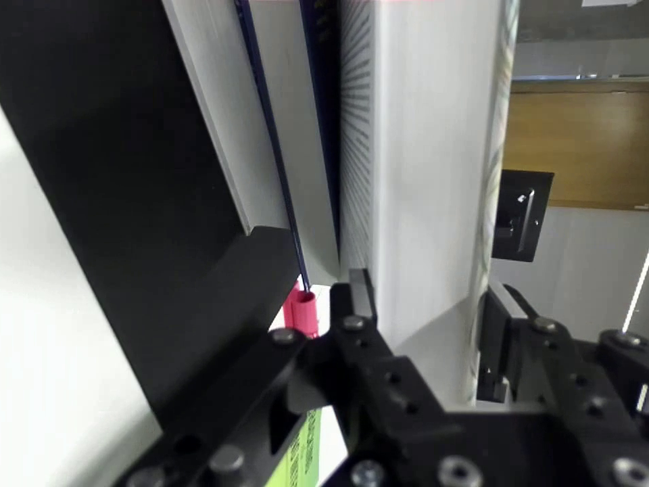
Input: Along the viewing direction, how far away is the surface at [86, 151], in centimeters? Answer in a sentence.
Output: The depth of the surface at [86, 151] is 21.9 cm.
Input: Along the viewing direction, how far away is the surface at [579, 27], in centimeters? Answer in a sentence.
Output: The depth of the surface at [579, 27] is 294.2 cm.
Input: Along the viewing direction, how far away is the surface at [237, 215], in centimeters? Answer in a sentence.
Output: The depth of the surface at [237, 215] is 35.3 cm.
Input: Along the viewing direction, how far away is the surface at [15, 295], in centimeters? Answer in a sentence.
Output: The depth of the surface at [15, 295] is 19.2 cm.
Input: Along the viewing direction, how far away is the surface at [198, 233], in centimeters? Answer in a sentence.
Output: The depth of the surface at [198, 233] is 31.0 cm.
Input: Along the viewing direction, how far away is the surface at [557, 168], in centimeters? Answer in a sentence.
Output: The depth of the surface at [557, 168] is 380.2 cm.
